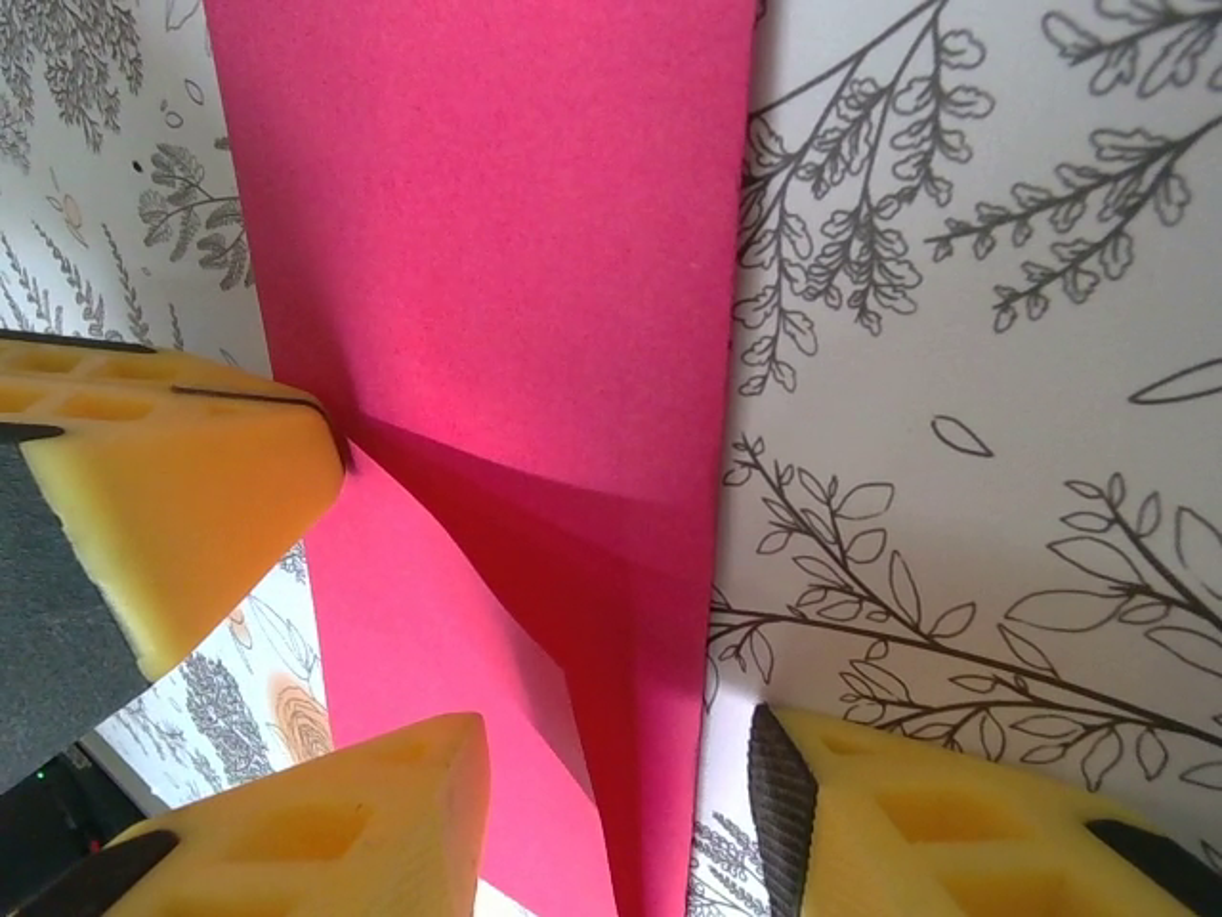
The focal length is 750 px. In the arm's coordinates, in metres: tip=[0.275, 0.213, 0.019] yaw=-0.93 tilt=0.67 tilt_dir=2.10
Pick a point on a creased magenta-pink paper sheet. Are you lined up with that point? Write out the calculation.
Creased magenta-pink paper sheet: at (489, 186)
Where the gripper would land, going straight down: (667, 703)
Error right in the image ≈ -0.025 m
Error up in the image ≈ 0.065 m
Image right, in the arm's axes = (cos(yaw), sin(yaw)) = (cos(-0.93), sin(-0.93)) = (0.598, -0.802)
Image up, in the arm's axes = (-sin(yaw), cos(yaw)) = (0.802, 0.598)
Move = error right × image right + error up × image up = -0.025 × (0.598, -0.802) + 0.065 × (0.802, 0.598) = (0.037, 0.059) m
New position = tip + move = (0.275, 0.213) + (0.037, 0.059) = (0.312, 0.272) m
Distance to move = √(0.037² + 0.059²) = 0.070 m
Lined up (within 0.02 m)? 0.070 ≥ 0.02, so no
